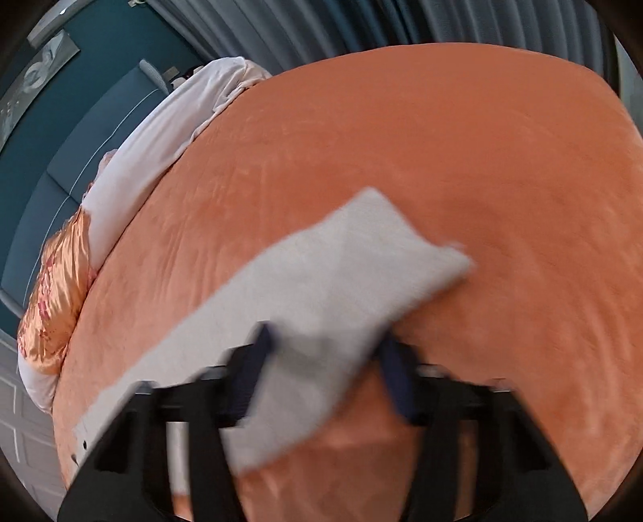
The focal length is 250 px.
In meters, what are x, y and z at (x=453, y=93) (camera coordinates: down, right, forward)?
(-0.184, 0.145, 0.196)

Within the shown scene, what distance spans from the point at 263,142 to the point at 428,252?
27.1 centimetres

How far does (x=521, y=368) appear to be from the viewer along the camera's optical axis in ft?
0.247

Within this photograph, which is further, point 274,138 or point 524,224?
point 274,138

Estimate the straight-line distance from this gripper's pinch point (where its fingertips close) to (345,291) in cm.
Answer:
2.4

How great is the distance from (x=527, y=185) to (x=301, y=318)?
17.1 centimetres

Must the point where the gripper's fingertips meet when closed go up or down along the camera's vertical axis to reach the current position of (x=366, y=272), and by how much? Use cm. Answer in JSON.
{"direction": "up", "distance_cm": 3.0}

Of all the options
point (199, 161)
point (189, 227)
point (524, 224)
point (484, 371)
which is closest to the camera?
point (484, 371)

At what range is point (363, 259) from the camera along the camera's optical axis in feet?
0.448

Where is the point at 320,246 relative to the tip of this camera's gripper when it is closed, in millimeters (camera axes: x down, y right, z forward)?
(-46, -1, 25)

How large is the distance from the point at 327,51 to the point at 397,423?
4.108 feet

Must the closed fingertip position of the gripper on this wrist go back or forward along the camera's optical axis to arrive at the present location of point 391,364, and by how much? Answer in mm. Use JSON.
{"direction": "back", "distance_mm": 45}

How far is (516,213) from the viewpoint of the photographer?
111 millimetres

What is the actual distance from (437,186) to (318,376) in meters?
0.136

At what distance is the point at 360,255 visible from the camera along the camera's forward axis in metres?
0.139

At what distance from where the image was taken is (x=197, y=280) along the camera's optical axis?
0.211m

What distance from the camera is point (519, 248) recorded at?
4.01 inches

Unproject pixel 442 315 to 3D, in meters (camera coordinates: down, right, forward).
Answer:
(0.027, 0.060, 0.109)

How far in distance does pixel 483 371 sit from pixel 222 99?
90.2 cm

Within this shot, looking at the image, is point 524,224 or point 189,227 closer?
point 524,224

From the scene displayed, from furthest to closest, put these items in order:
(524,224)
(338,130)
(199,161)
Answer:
(199,161), (338,130), (524,224)

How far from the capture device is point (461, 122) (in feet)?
0.551

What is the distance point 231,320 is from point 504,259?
0.173 metres

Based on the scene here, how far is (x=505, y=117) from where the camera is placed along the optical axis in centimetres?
15.3

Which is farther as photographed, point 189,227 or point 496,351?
point 189,227

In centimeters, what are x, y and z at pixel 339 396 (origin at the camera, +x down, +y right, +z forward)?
(6.7, 0.9, 10.9)

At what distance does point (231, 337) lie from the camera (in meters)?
0.153
